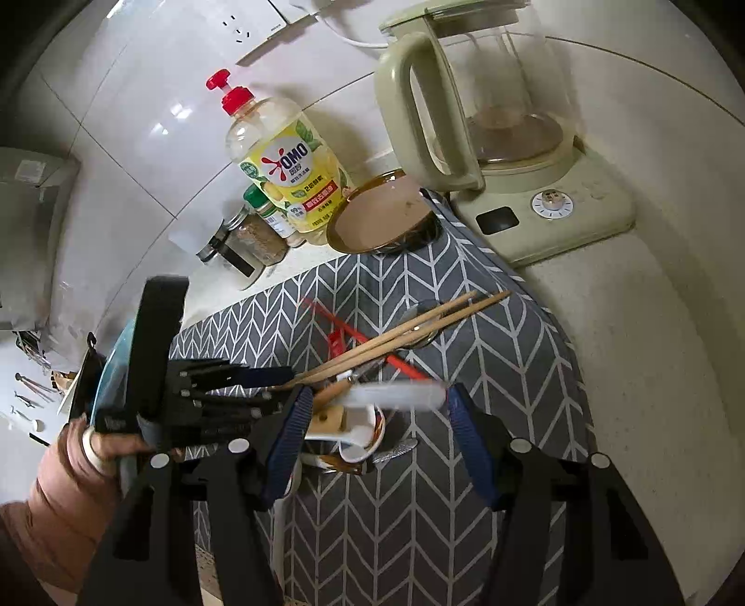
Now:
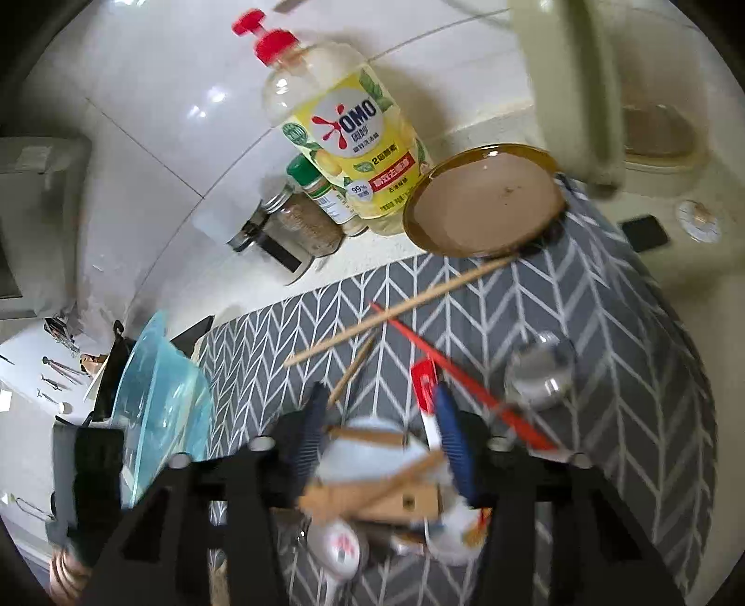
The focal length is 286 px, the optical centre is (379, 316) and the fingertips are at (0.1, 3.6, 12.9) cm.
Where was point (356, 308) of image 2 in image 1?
[295, 300]
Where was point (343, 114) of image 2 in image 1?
[283, 155]
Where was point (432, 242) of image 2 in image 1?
[346, 246]
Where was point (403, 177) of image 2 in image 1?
[329, 200]
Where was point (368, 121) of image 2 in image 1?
[301, 160]
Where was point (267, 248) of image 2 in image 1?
[228, 258]
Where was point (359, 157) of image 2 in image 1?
[295, 186]
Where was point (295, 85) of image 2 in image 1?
[250, 132]
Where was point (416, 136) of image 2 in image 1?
[340, 166]
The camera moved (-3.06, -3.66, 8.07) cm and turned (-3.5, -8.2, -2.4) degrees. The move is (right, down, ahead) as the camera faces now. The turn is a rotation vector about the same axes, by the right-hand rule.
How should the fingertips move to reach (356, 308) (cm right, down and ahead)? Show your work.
Match in image 1: (295, 300)
Lens distortion: too large to triangulate
Depth ≈ 26.3 cm
Right of the camera = (x − centre x) × depth / focal length = (356 − 379) × 26.3 / 286 = -2.1 cm
Down from the camera = (y − centre y) × depth / focal length = (308 − 316) × 26.3 / 286 = -0.7 cm
Offset = (right, down, depth) − fingertips = (-2.1, -0.7, 26.3) − (0.1, 3.6, 12.9) = (-2.2, -4.3, 13.4) cm
Between the fingers? no
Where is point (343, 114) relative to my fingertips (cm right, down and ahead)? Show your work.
Match in image 1: (283, 155)
Lens distortion: too large to triangulate
Depth ≈ 17.9 cm
Right of the camera ≈ -2.8 cm
Down from the camera ≈ -15.6 cm
Offset = (right, down, depth) − fingertips = (-2.8, -15.6, 17.9) − (0.1, 3.6, 12.9) = (-2.9, -19.2, 5.0) cm
Between the fingers? no
